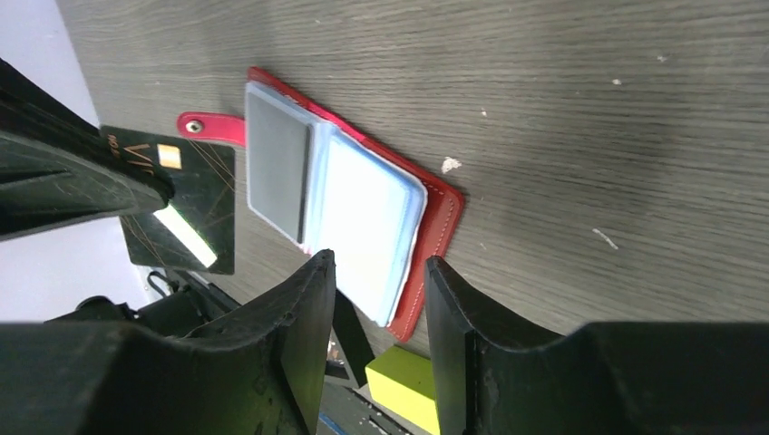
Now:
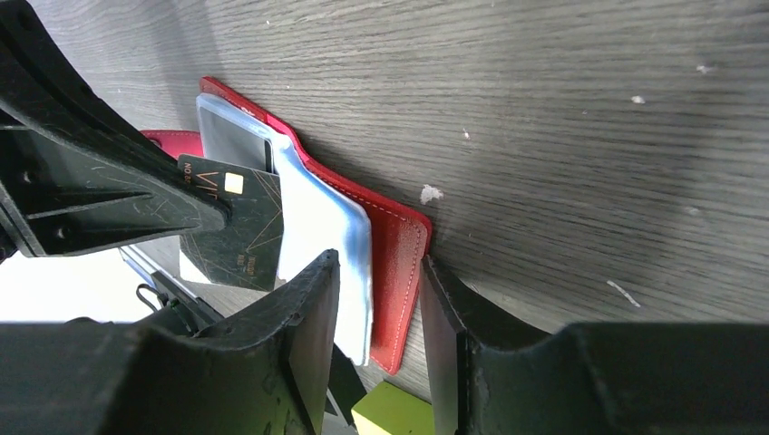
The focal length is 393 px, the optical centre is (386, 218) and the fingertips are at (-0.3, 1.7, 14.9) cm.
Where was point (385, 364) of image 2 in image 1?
[398, 332]
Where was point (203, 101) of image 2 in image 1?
[255, 89]
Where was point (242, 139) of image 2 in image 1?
[284, 123]
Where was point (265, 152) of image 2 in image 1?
[305, 136]
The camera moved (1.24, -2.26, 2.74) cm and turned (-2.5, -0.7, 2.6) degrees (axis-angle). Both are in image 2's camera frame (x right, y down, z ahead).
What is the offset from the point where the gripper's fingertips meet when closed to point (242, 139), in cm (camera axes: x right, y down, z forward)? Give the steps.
Match in image 1: (284, 123)
Lens distortion: small
With the camera's turn undone = (284, 123) rotated by (2.5, 0.7, -2.6) degrees = (283, 110)
Disparity in x = 283 - 242 = 41 px
Pixels from centre = 283 - 386 = -103 px
Depth = (focal length * move right - pixels from centre * move ahead) / disparity = (393 * 1.24 - (-103) * 2.74) / 41 = (487.32 - (-282.22)) / 41 = 769.54 / 41 = 18.8 cm
Right of the camera = (x - centre x) * depth / focal length = (242 - 386) * 18.8 / 393 = -6.9 cm
Down from the camera = (y - centre y) * depth / focal length = (139 - 218) * 18.8 / 393 = -3.8 cm
Offset = (right, down, depth) - fingertips = (-6.9, -3.8, 18.8) - (-0.3, 1.7, 14.9) = (-6.6, -5.5, 3.9) cm
Would the fingertips close on that exact spot? no
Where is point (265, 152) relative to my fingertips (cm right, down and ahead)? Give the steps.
Match in image 1: (305, 136)
Lens distortion: small
With the camera's turn undone = (305, 136) rotated by (2.5, 0.7, -2.6) degrees = (305, 122)
Disparity in x = 305 - 265 = 40 px
Pixels from centre = 305 - 386 = -81 px
Depth = (focal length * move right - pixels from centre * move ahead) / disparity = (393 * 1.24 - (-81) * 2.74) / 40 = (487.32 - (-221.94)) / 40 = 709.26 / 40 = 17.7 cm
Right of the camera = (x - centre x) * depth / focal length = (265 - 386) * 17.7 / 393 = -5.4 cm
Down from the camera = (y - centre y) * depth / focal length = (152 - 218) * 17.7 / 393 = -3.0 cm
Offset = (right, down, depth) - fingertips = (-5.4, -3.0, 17.7) - (-0.3, 1.7, 14.9) = (-5.1, -4.7, 2.8) cm
Would the fingertips close on that exact spot? no
